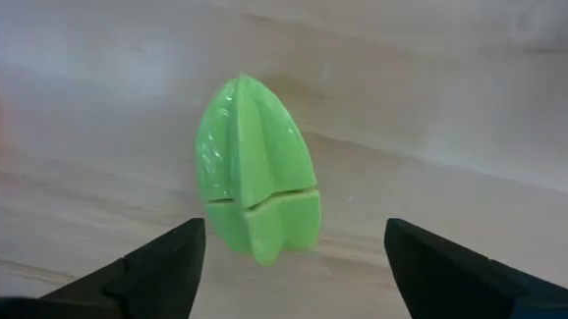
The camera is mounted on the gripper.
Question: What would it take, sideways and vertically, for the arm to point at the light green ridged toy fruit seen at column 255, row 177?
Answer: I'd say 0.7in left and 0.6in up.

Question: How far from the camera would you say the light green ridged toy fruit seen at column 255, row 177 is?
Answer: It's roughly 4.6in from the lens.

